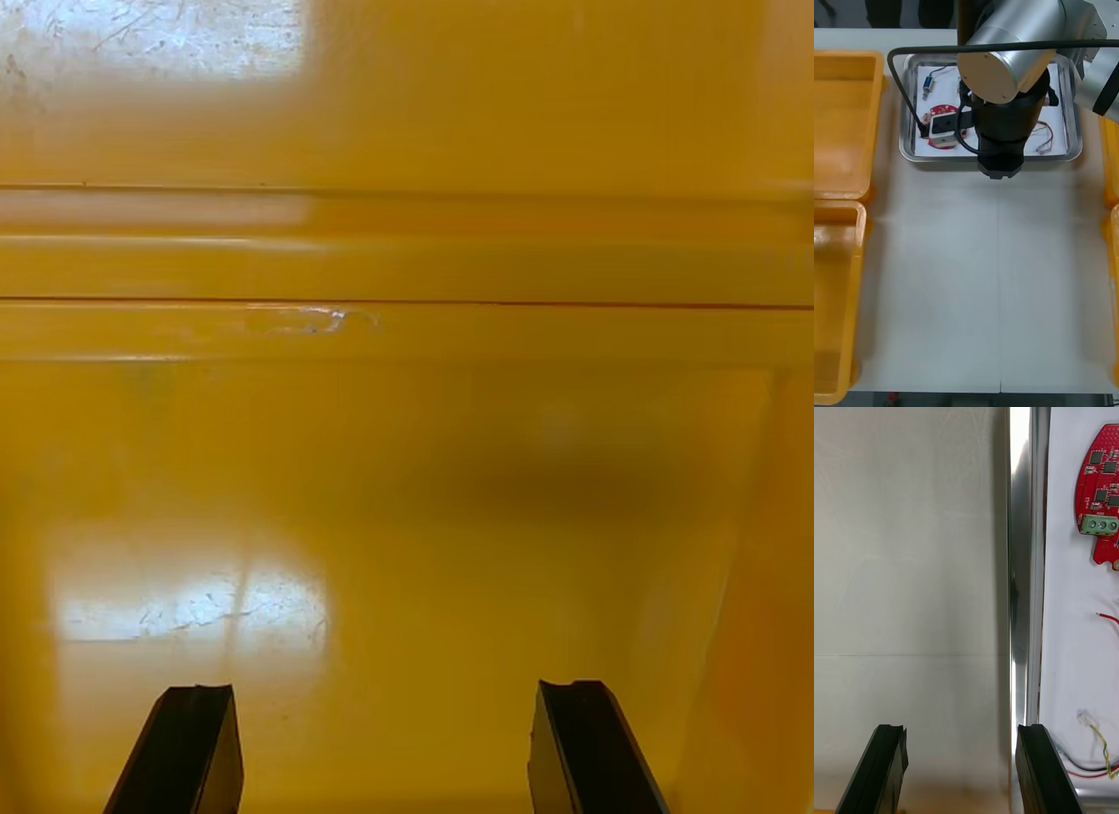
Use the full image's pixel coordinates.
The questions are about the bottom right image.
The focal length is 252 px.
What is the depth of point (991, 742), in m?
0.210
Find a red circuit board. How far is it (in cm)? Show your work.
Position in the image: (1105, 497)
Edges: (1096, 435), (1096, 563)
Span in pixels = 563 - 435 = 128 px
Physical span: about 6.8 cm
Distance = focal length * physical span / span in pixels = 252 * 6.8 / 128 = 13.4 cm
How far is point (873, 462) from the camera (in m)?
0.141
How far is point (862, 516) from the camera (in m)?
0.153
